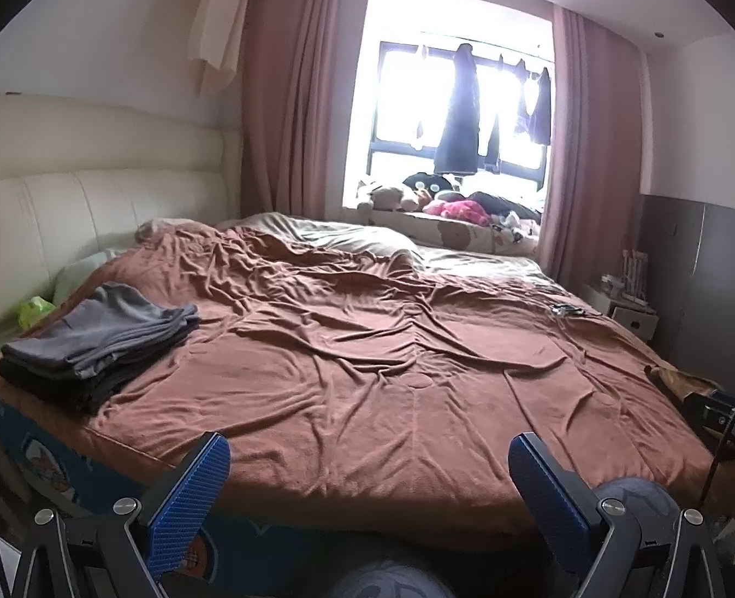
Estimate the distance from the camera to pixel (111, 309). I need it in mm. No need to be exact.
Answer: ~495 mm
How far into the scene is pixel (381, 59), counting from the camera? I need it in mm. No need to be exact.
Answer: ~1957 mm
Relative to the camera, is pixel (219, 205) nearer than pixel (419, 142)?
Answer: Yes
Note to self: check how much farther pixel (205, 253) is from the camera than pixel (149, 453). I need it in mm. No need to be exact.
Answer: ~584 mm
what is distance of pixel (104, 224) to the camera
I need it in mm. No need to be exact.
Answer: ~753 mm
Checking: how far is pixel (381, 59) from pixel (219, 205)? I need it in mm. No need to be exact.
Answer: ~1565 mm
